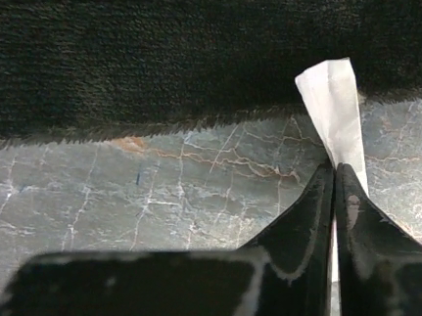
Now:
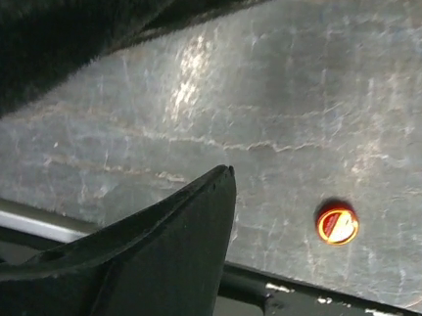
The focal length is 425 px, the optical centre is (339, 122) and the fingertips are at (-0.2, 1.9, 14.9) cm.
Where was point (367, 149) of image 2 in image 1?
out of view
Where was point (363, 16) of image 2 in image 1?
[209, 187]
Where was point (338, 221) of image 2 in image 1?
out of view
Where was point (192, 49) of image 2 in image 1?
out of view
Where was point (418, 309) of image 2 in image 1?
out of view
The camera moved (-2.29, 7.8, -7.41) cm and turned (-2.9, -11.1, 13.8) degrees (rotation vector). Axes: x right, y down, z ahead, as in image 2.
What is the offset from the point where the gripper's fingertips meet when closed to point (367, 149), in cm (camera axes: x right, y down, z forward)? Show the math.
In image 1: out of view, so can't triangulate
Depth by eye ≈ 24.7 cm
Right of the camera = (x - centre x) × depth / focal length = (367 - 339) × 24.7 / 425 = 1.6 cm
Down from the camera = (y - centre y) × depth / focal length = (149 - 122) × 24.7 / 425 = 1.6 cm
From the fingertips = (right, down, depth) - fingertips = (1.6, 1.6, 24.7) - (-0.2, 1.9, 14.9) = (1.8, -0.3, 9.8) cm
Between the fingers? no
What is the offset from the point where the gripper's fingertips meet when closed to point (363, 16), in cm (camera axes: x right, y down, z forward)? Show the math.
In image 1: (209, 187)
Lens distortion: small
Without the rotation = (209, 187) rotated by (2.9, 11.1, -13.8) degrees = (311, 182)
Disparity in y = 182 - 16 = 166 px
Pixels from centre = 182 - 122 = 60 px
Depth = (focal length × move down - pixels from centre × move ahead) / disparity = (425 × 7.8 - 60 × (-7.41)) / 166 = (3315 - (-444.6)) / 166 = 3759.6 / 166 = 22.6 cm
Right of the camera = (x - centre x) × depth / focal length = (363 - 339) × 22.6 / 425 = 1.3 cm
Down from the camera = (y - centre y) × depth / focal length = (16 - 122) × 22.6 / 425 = -5.6 cm
From the fingertips = (right, down, depth) - fingertips = (1.3, -5.6, 22.6) - (-0.2, 1.9, 14.9) = (1.5, -7.5, 7.7) cm
Between the fingers? no
